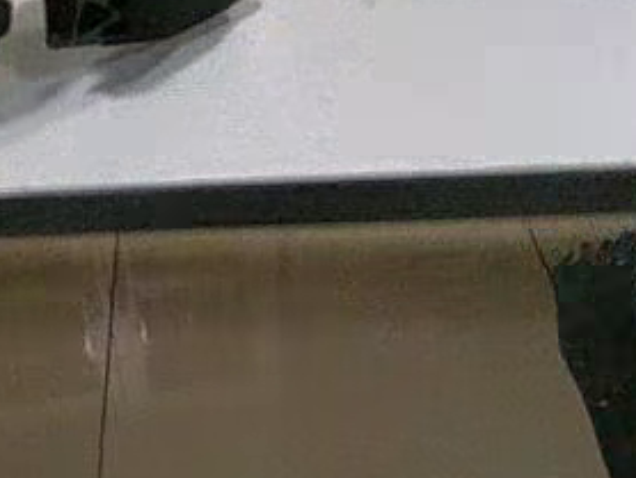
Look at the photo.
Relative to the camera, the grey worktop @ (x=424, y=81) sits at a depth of 265 millimeters.
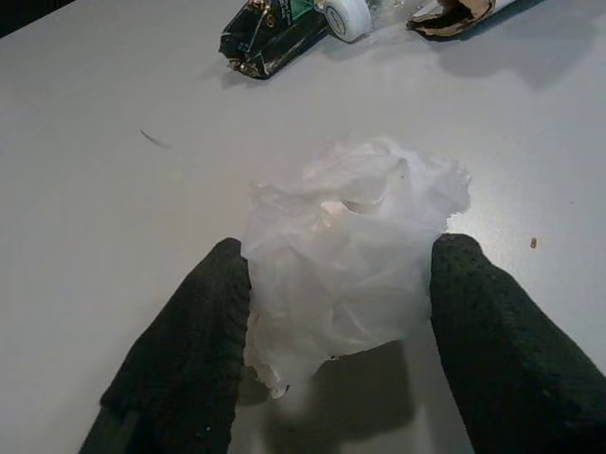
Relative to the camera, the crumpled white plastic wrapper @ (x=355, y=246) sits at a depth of 84 millimeters.
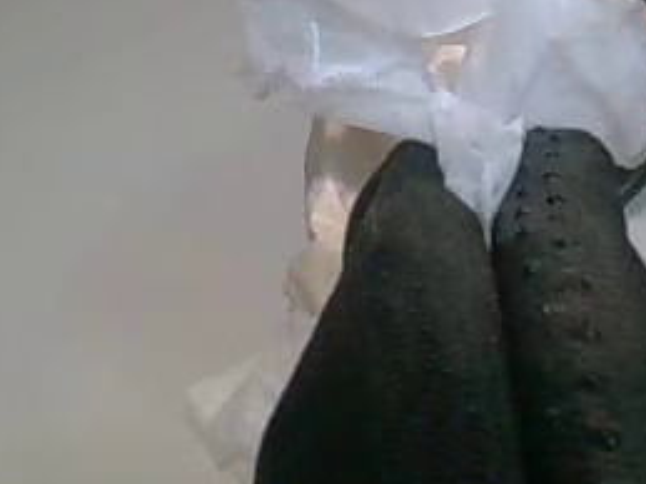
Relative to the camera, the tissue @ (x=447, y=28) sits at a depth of 97 millimeters.
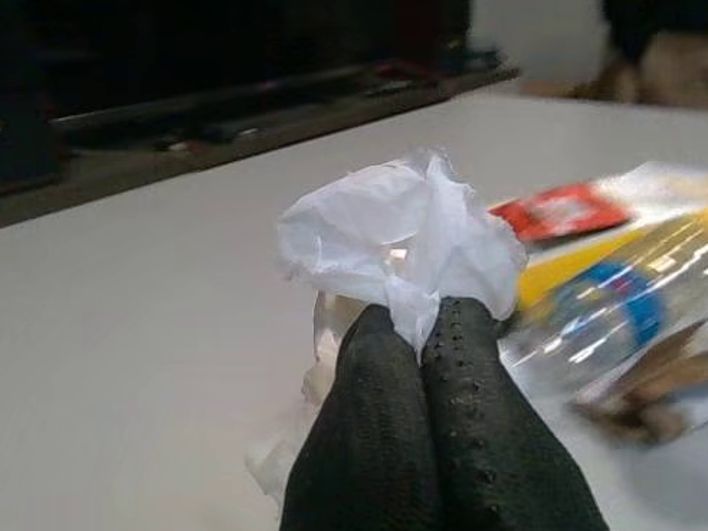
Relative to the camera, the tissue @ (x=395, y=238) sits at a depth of 98 millimeters.
